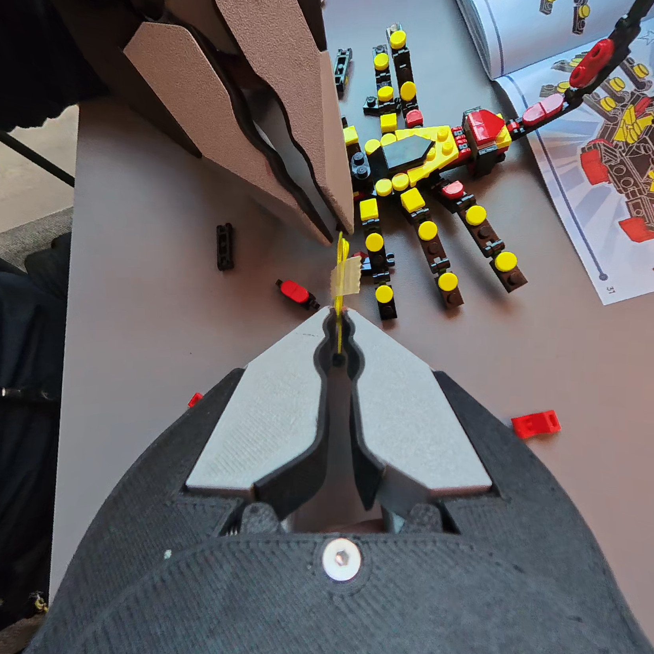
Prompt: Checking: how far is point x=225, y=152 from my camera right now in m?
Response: 0.136 metres

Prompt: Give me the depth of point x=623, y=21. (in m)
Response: 0.116 metres

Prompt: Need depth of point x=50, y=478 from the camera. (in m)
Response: 0.308 metres

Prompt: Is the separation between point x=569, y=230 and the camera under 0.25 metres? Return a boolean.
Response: true

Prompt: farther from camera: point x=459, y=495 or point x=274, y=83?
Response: point x=274, y=83

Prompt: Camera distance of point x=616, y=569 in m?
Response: 0.108 metres

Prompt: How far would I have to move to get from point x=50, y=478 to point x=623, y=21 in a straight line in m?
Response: 0.488 metres

